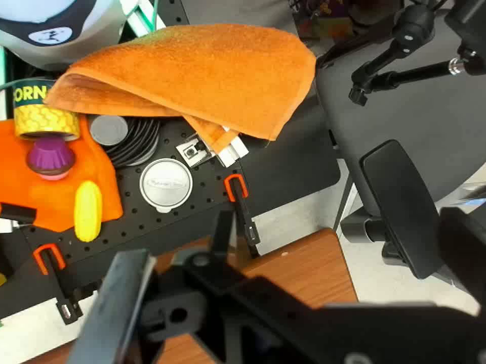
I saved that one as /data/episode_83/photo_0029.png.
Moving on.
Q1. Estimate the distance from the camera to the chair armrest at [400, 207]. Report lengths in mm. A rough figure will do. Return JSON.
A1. {"estimate_mm": 610}

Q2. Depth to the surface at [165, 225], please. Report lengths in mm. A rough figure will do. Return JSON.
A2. {"estimate_mm": 548}

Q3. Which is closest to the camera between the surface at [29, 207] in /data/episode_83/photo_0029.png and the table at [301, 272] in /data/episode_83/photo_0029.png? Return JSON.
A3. {"estimate": "surface at [29, 207] in /data/episode_83/photo_0029.png"}

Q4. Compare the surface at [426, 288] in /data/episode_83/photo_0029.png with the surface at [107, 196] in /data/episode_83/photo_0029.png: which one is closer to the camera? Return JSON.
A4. {"estimate": "surface at [107, 196] in /data/episode_83/photo_0029.png"}

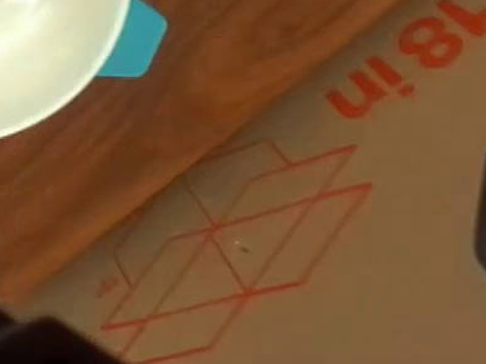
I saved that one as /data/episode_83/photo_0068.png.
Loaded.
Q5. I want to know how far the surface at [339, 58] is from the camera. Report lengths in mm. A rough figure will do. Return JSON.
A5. {"estimate_mm": 461}

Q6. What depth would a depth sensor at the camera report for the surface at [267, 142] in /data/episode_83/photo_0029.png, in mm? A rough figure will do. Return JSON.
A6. {"estimate_mm": 570}

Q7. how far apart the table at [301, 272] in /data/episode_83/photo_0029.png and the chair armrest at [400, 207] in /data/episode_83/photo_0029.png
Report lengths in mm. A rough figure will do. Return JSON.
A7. {"estimate_mm": 201}

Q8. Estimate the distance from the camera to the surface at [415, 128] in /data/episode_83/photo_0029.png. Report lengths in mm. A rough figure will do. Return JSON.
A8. {"estimate_mm": 769}

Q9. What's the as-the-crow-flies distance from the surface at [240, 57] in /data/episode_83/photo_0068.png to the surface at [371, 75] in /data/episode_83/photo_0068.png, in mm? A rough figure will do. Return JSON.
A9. {"estimate_mm": 64}

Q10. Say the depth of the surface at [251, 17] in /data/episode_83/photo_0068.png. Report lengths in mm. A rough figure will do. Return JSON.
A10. {"estimate_mm": 423}

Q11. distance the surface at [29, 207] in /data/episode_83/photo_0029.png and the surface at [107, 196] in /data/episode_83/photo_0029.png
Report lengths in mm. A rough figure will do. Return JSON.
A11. {"estimate_mm": 92}

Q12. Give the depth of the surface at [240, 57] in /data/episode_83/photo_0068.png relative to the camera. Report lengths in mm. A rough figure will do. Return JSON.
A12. {"estimate_mm": 433}

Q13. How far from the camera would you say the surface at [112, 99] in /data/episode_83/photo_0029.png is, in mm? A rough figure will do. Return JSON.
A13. {"estimate_mm": 475}

